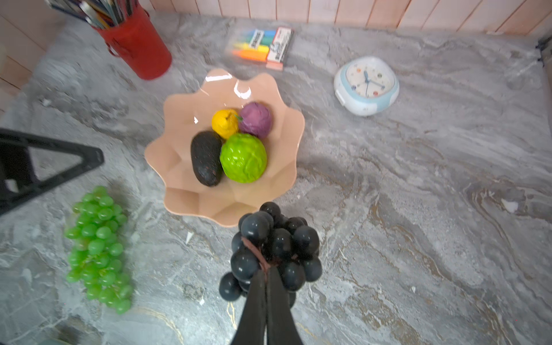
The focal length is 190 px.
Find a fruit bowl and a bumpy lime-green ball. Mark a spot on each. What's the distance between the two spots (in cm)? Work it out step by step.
Fruit bowl: pixel (221, 203), depth ≈ 30.7 cm
Bumpy lime-green ball: pixel (242, 152), depth ≈ 28.2 cm
Offset in the image plane ≈ 8.1 cm
Depth offset = 30.7 − 28.2 = 2.5 cm
Distance = √(offset in the image plane² + depth offset²) = √(8.1² + 2.5²) = 8.5 cm
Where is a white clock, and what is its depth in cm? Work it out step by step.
Location: (365, 80)
Edge pixels: (339, 101), (392, 70)
Size in pixels = √((392 − 339)² + (101 − 70)²) = 61 px
Actual size ≈ 10.4 cm
Depth = focal length × actual size / size in pixels = 190 × 10.4 / 61 = 32.4 cm
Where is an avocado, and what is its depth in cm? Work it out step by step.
Location: (205, 141)
Edge pixels: (206, 130), (207, 185)
Size in pixels = √((207 − 206)² + (185 − 130)²) = 55 px
Actual size ≈ 8.3 cm
Depth = focal length × actual size / size in pixels = 190 × 8.3 / 55 = 28.7 cm
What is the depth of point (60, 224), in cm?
36.3
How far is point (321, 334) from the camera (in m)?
0.27
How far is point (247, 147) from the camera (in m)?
0.28
